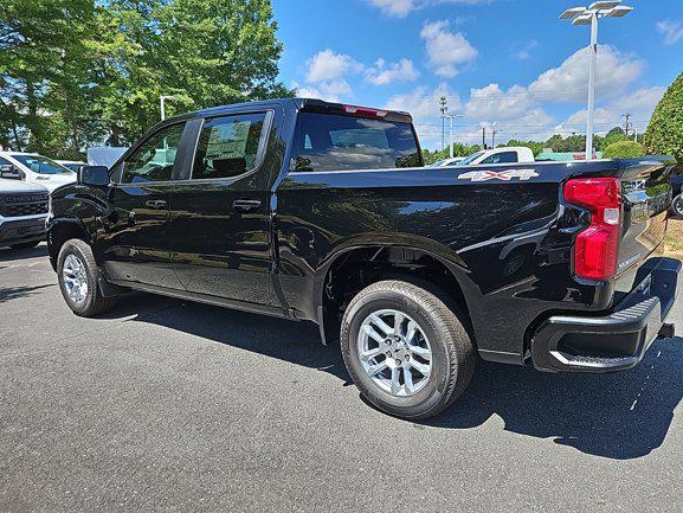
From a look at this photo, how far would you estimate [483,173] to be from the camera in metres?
2.49

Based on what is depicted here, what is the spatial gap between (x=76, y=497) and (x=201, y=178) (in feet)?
7.51

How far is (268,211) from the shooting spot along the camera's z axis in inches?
132

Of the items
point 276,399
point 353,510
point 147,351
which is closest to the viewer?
point 353,510

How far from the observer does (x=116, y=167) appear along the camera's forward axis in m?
4.62

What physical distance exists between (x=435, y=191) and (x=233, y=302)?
1913 millimetres

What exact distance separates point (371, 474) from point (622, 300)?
5.02ft

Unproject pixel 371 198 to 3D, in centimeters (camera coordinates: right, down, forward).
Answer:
(17, -34, 285)

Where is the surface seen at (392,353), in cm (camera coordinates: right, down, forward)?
(31, 59, 298)

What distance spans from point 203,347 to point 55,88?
1527 cm

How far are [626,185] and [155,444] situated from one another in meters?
2.83

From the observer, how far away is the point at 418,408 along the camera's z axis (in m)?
2.87

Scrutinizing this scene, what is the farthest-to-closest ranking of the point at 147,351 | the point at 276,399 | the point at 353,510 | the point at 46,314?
1. the point at 46,314
2. the point at 147,351
3. the point at 276,399
4. the point at 353,510

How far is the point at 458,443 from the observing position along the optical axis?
8.94 ft

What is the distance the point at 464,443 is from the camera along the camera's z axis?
272cm

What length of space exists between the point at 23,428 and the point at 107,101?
65.8 ft

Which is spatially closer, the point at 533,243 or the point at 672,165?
the point at 533,243

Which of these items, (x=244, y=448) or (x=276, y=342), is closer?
(x=244, y=448)

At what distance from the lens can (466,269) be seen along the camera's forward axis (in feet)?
8.45

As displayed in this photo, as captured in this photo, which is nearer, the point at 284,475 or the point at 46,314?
the point at 284,475

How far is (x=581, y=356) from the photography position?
2.36 metres

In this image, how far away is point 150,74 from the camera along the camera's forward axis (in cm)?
2203

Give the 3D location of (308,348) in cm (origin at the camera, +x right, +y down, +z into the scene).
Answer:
(-28, 78, 419)
